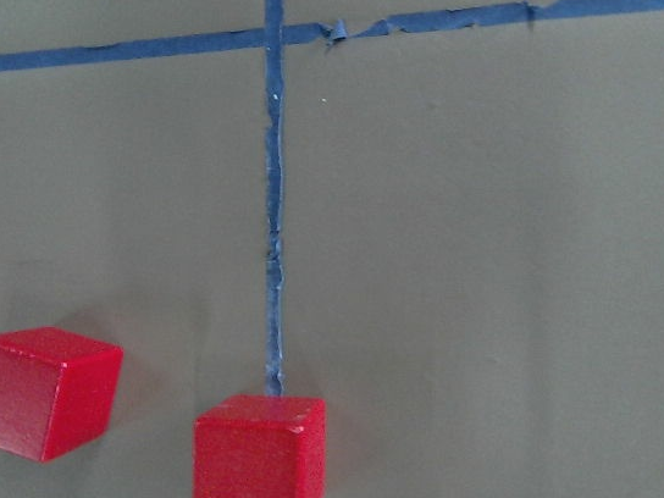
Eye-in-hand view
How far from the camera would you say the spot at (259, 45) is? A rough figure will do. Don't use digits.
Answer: thirty centimetres
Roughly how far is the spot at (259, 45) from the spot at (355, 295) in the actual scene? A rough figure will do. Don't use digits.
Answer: fourteen centimetres
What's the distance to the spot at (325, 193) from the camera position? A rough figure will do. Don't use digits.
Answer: twenty-nine centimetres
